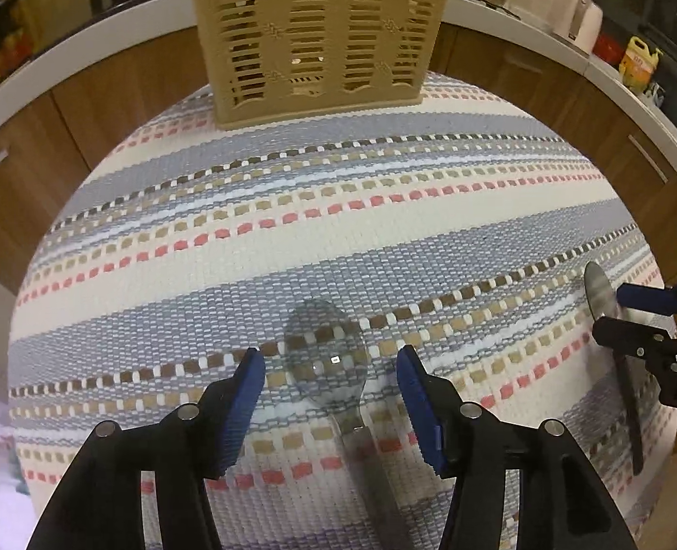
Operator: closer one? the all-metal spoon at pixel (326,353) / the striped cloth at pixel (333,231)
Robot: The closer one is the all-metal spoon.
Operator: What's the distance to pixel (356,68) from the camera position?
Robot: 7.4 inches or so.
Operator: does the camera sit more than 4 inches from the beige slotted basket at pixel (318,33)
Return a boolean.
Robot: True
Operator: Which would the camera see as farther away: pixel (505,445) or pixel (248,85)?
Robot: Pixel (248,85) is further.
Operator: need distance the beige slotted basket at pixel (318,33) to pixel (372,290)
Robot: Looks like 6.8 inches.
Operator: When you look at this picture and think about how far things are from the camera, which would you say is nearer, pixel (377,96) or pixel (484,76)?
Robot: Pixel (377,96), it seems.
Operator: At what distance from the camera does pixel (548,316) appear?
Robot: It's roughly 5.7 inches from the lens.
Operator: How far back from the lens is pixel (372,290)?
Robot: 5.7 inches or so.
